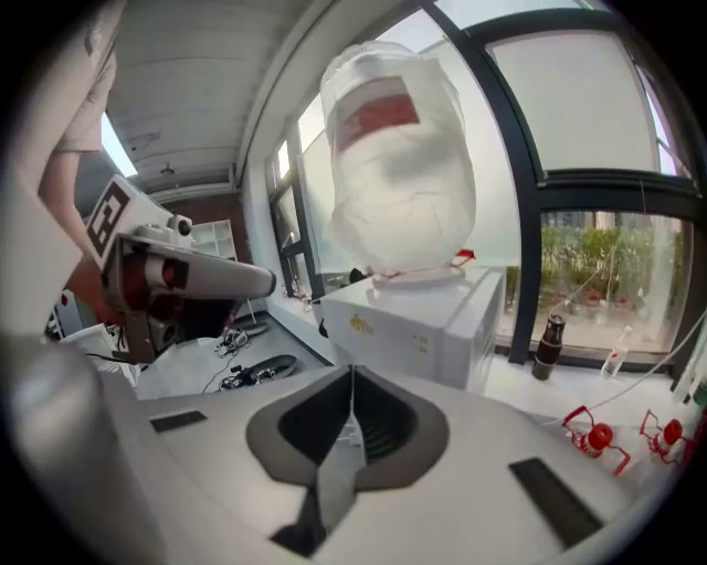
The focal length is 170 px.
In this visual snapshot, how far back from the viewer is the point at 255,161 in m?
1.931

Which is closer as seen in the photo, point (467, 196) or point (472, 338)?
point (472, 338)

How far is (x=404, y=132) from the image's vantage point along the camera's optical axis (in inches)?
6.59

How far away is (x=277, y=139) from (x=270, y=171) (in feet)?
1.635

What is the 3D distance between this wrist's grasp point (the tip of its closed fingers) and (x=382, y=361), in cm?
15.0

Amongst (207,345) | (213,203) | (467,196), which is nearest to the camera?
(467,196)

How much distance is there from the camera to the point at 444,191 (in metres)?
0.190

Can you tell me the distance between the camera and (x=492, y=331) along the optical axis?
0.233 meters

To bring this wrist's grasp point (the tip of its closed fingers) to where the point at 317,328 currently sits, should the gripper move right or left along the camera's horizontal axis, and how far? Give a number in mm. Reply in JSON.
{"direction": "left", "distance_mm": 298}

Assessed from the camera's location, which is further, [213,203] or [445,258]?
[213,203]

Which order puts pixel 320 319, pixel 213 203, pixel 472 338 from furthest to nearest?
pixel 213 203
pixel 320 319
pixel 472 338

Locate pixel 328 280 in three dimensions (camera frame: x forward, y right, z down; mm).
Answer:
(1695, -285, -36)

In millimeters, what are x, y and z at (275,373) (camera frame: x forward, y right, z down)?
(1179, -654, 725)

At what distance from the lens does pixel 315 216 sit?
5.115ft

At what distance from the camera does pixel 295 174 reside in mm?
1494

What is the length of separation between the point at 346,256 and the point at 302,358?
1.085m

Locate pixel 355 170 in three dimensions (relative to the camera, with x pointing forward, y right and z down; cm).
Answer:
(21.4, -0.2, -16.6)

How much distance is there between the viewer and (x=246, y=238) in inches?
110.62

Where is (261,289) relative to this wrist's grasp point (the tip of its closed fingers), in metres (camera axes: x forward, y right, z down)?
(0.016, -0.069, -0.049)

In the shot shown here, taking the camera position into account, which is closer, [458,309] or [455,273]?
[458,309]

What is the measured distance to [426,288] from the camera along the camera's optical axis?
9.87 inches

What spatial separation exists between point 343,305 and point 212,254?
3.186m

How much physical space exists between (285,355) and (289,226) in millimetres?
1624

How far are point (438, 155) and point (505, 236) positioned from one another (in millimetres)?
653

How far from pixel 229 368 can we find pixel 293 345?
75.4 centimetres

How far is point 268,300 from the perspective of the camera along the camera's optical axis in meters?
2.539

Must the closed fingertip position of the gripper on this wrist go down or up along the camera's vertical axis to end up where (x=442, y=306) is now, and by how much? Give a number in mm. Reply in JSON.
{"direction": "up", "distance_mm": 26}
